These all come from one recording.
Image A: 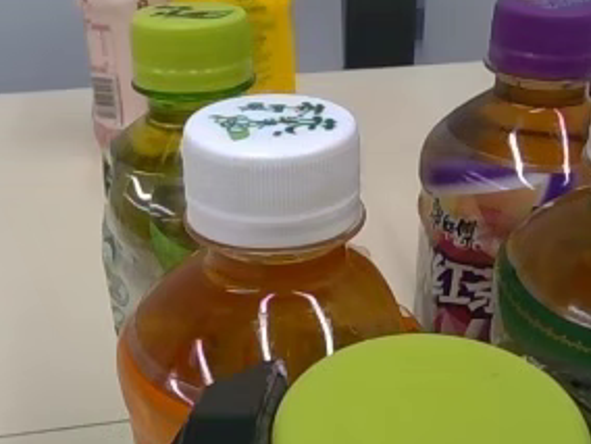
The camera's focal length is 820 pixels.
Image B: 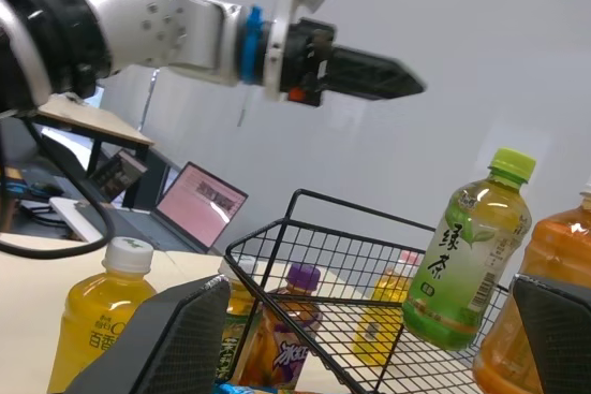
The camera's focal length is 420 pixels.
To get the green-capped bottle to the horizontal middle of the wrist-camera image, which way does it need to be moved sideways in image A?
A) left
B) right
B)

